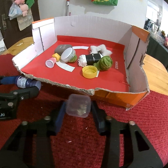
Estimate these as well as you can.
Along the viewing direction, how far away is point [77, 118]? 4 inches
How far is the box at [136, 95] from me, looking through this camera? 3 inches
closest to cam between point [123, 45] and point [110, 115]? point [110, 115]
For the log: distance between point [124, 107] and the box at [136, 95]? 2 inches
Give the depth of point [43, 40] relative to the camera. 8 inches
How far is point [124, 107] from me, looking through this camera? 5 inches
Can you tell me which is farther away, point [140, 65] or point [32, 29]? point [32, 29]
